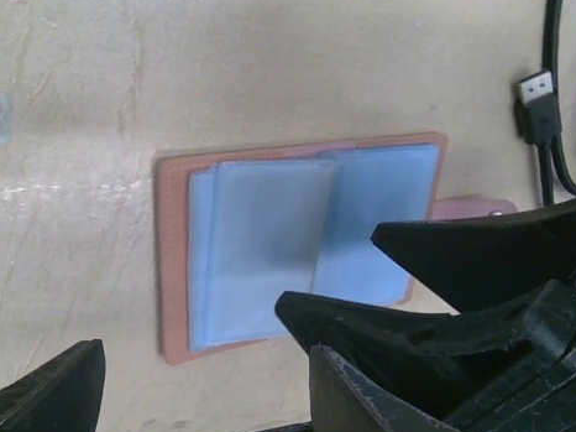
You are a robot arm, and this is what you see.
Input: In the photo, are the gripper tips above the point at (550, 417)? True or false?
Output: True.
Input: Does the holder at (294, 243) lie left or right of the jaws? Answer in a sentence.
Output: Relative to the end effector, the holder at (294, 243) falls on the right.
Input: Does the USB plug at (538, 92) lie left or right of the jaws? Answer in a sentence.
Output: Relative to the end effector, the USB plug at (538, 92) falls on the right.
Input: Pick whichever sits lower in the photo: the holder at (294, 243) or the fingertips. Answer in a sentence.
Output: The fingertips are lower in the photo.
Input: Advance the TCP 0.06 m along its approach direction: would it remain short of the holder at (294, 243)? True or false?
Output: true
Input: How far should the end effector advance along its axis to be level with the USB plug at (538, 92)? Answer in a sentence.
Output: The fingertips would draw level with the USB plug at (538, 92) after a forward move of 7.0 in.
